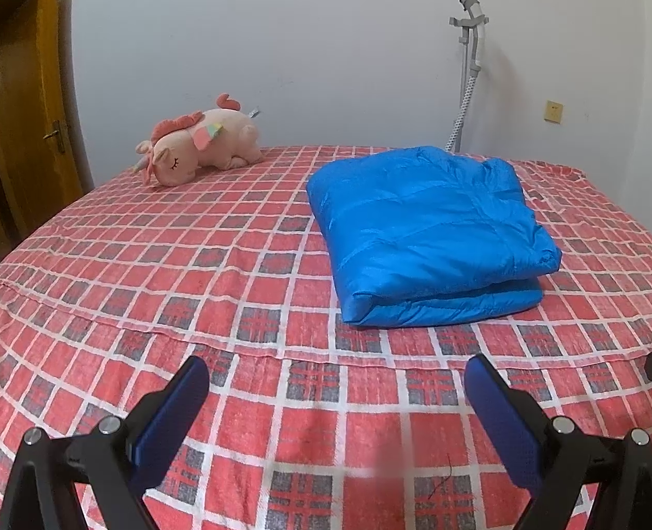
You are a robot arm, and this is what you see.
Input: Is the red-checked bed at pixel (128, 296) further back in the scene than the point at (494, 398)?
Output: Yes.
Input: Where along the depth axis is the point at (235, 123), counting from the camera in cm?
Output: 68.3 cm.
